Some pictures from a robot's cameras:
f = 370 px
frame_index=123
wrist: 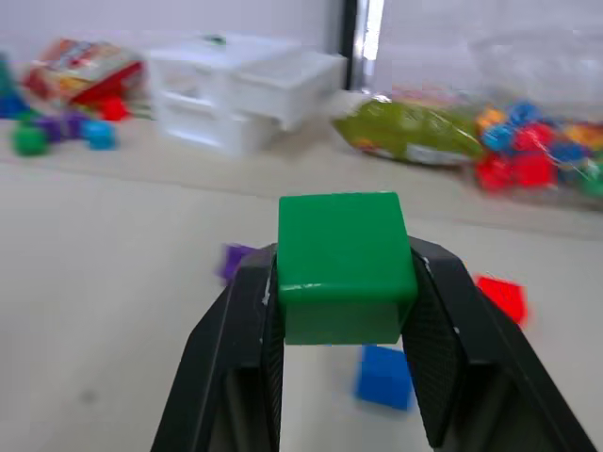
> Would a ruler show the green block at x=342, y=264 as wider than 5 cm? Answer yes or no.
No
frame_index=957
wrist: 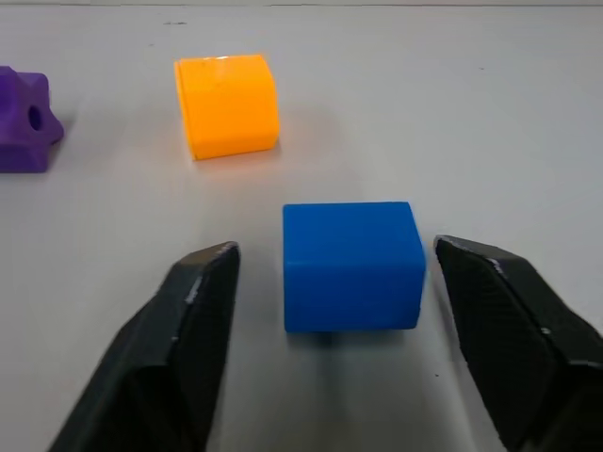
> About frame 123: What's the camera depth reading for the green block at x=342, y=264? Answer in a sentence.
Judging by eye, the green block at x=342, y=264 is 7.9 cm from the camera.
